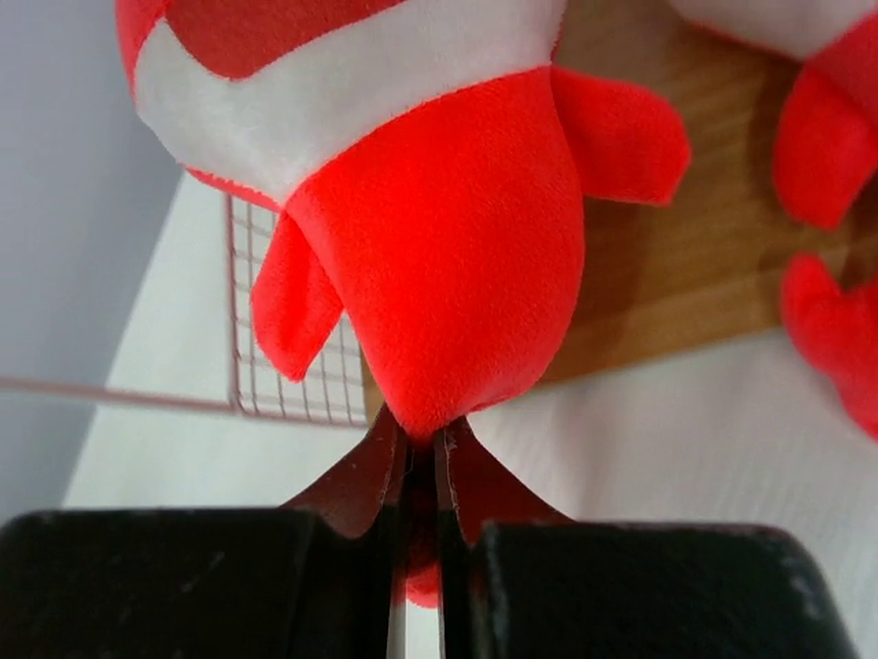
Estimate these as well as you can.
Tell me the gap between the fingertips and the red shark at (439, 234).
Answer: ~5.8 cm
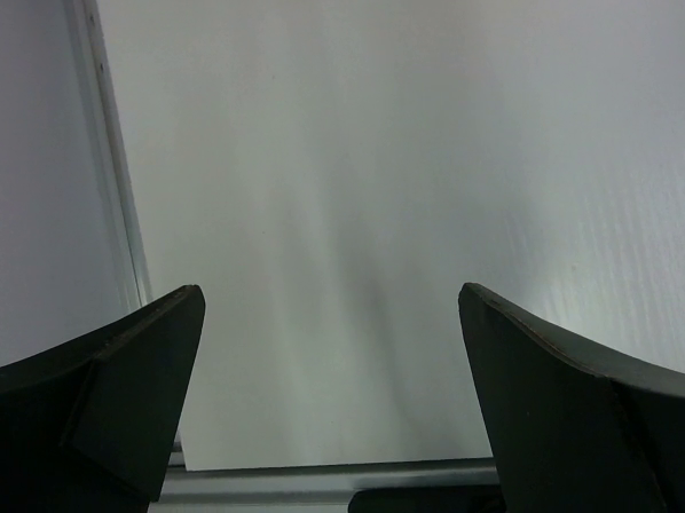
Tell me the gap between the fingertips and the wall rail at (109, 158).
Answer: ~30.9 cm
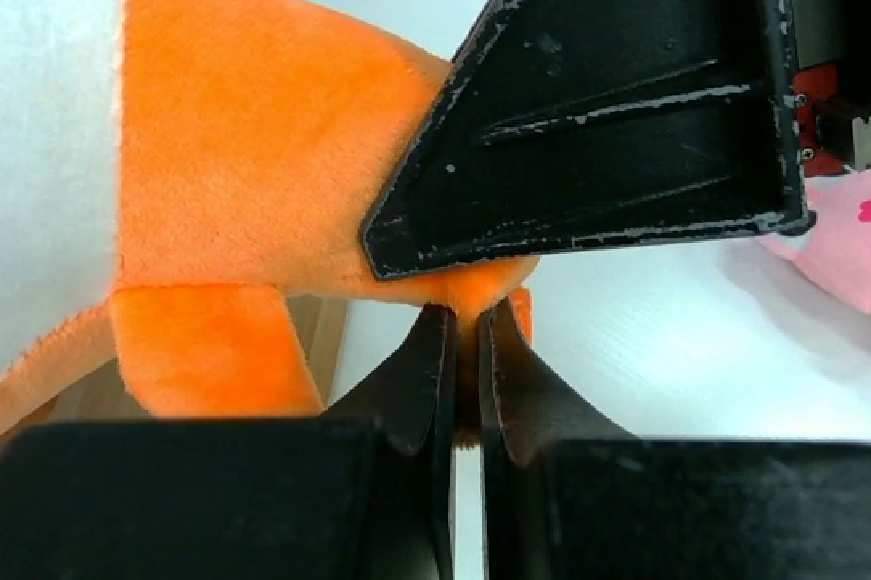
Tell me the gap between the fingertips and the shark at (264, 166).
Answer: ~5.9 cm
